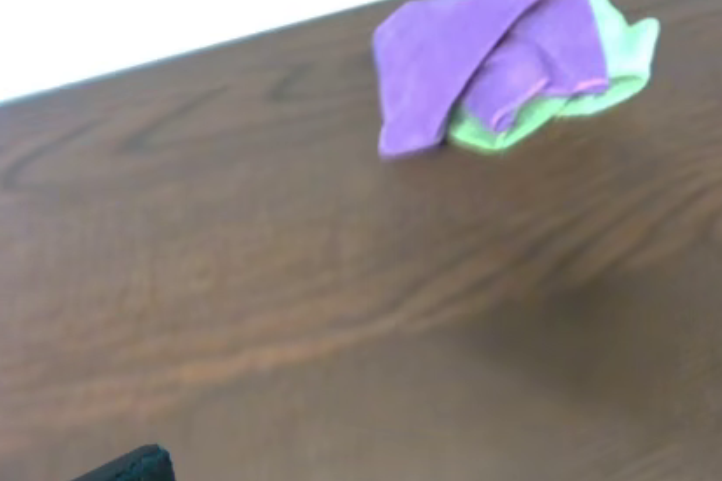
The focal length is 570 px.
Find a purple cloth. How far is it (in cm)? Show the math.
Location: (492, 44)
Opposite edges: (379, 85), (596, 30)
Apparent span = √((596 − 379)² + (85 − 30)²) = 224 px
Real span ≈ 17.3 cm
Distance from the camera = focal length × real span / apparent span = 570 × 17.3 / 224 = 44.0 cm
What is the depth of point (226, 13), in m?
0.528
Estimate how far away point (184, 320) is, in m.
0.395
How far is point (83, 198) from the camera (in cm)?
45.9
